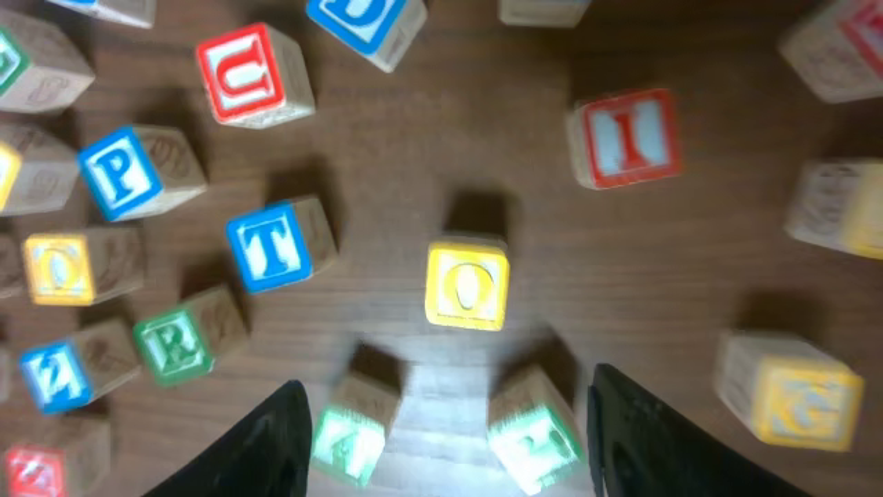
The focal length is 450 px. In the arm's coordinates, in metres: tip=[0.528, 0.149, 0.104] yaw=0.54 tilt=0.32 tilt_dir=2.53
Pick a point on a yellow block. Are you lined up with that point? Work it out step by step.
Yellow block: at (467, 275)
Spot straight below the gripper: (465, 310)
Gap right in the picture ~ 0.000 m
Gap up in the picture ~ 0.014 m
Picture right, in the arm's axes = (cos(yaw), sin(yaw)) = (cos(0.54), sin(0.54)) = (0.858, 0.514)
Picture up, in the arm's axes = (-sin(yaw), cos(yaw)) = (-0.514, 0.858)
Move = gap right * picture right + gap up * picture up = 0.000 * (0.858, 0.514) + 0.014 * (-0.514, 0.858) = (-0.007, 0.012) m
Target = tip + move = (0.528, 0.149) + (-0.007, 0.012) = (0.521, 0.161) m
Length of the move = sqrt((-0.007)**2 + 0.012**2) = 0.014 m
Lined up (within 0.02 m)? 0.014 < 0.02, so yes
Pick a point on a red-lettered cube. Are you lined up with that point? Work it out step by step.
Red-lettered cube: at (253, 66)
Spot straight below the gripper: (465, 310)
Gap right in the picture ~ -0.080 m
Gap up in the picture ~ 0.090 m
Picture right, in the arm's axes = (cos(yaw), sin(yaw)) = (cos(0.54), sin(0.54)) = (0.858, 0.514)
Picture up, in the arm's axes = (-sin(yaw), cos(yaw)) = (-0.514, 0.858)
Move = gap right * picture right + gap up * picture up = -0.080 * (0.858, 0.514) + 0.090 * (-0.514, 0.858) = (-0.115, 0.036) m
Target = tip + move = (0.528, 0.149) + (-0.115, 0.036) = (0.413, 0.185) m
Length of the move = sqrt((-0.115)**2 + 0.036**2) = 0.121 m
Lined up (within 0.02 m)? 0.121 >= 0.02, so no
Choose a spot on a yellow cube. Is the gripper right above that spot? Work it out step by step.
Yellow cube: at (789, 388)
Spot straight below the gripper: (465, 310)
Gap right in the picture ~ 0.118 m
Gap up in the picture ~ -0.024 m
Picture right, in the arm's axes = (cos(yaw), sin(yaw)) = (cos(0.54), sin(0.54)) = (0.858, 0.514)
Picture up, in the arm's axes = (-sin(yaw), cos(yaw)) = (-0.514, 0.858)
Move = gap right * picture right + gap up * picture up = 0.118 * (0.858, 0.514) + (-0.024) * (-0.514, 0.858) = (0.114, 0.040) m
Target = tip + move = (0.528, 0.149) + (0.114, 0.040) = (0.642, 0.189) m
Length of the move = sqrt(0.114**2 + 0.040**2) = 0.121 m
Lined up (within 0.02 m)? 0.121 >= 0.02, so no
